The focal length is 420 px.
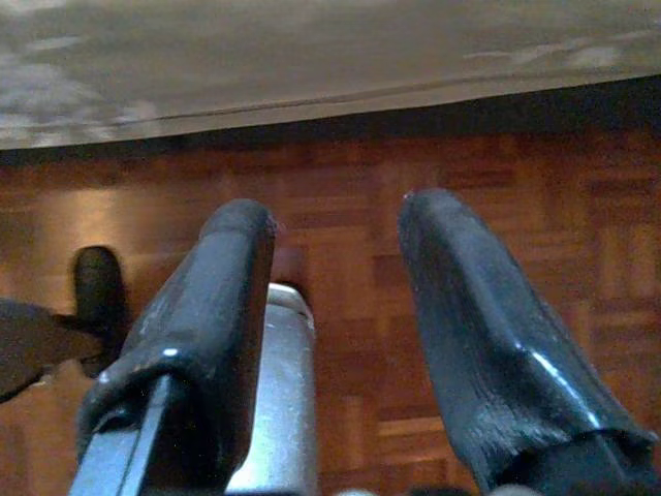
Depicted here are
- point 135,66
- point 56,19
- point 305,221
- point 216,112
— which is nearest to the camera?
point 56,19

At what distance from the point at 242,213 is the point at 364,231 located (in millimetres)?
610

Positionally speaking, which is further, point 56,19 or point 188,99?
point 188,99

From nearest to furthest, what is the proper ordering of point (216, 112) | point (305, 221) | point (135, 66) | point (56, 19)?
point (56, 19), point (135, 66), point (216, 112), point (305, 221)

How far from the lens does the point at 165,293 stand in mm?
63

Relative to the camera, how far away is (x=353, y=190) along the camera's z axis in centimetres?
68.3

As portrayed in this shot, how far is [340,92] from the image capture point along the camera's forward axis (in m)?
0.424

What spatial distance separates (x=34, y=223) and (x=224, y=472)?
736 millimetres

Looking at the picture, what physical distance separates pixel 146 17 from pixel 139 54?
0.041 m

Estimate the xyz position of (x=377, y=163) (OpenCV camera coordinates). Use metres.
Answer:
(0.080, -0.132, 0.681)

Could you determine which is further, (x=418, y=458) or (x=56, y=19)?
(x=418, y=458)

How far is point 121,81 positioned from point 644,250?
865 mm

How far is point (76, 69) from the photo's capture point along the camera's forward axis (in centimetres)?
33.4

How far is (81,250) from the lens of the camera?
1.940 feet

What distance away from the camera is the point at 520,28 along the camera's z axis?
35.6 cm

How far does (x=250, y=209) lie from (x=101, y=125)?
42.4 cm

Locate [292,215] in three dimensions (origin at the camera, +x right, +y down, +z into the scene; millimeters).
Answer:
(-59, -46, 677)

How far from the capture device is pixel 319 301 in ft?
2.256

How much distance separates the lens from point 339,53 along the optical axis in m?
0.356

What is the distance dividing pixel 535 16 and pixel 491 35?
0.119 feet

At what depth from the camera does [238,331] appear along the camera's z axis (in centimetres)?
6.1

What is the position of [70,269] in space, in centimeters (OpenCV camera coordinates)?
(-38.0, 3.8, 60.4)

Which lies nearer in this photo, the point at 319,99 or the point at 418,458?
the point at 319,99
